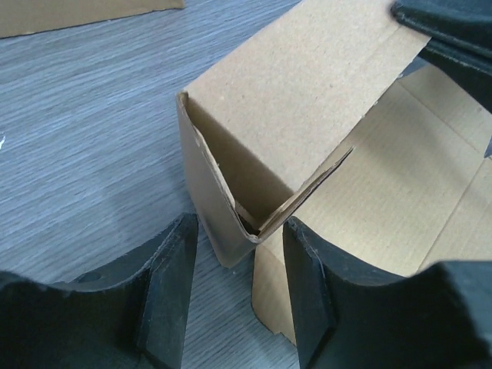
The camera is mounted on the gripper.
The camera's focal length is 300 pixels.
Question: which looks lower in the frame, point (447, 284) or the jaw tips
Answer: Point (447, 284) is lower in the frame.

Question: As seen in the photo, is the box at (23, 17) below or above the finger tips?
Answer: In the photo, the box at (23, 17) is above the finger tips.

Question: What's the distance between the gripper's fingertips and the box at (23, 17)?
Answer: Estimated at 177 millimeters.

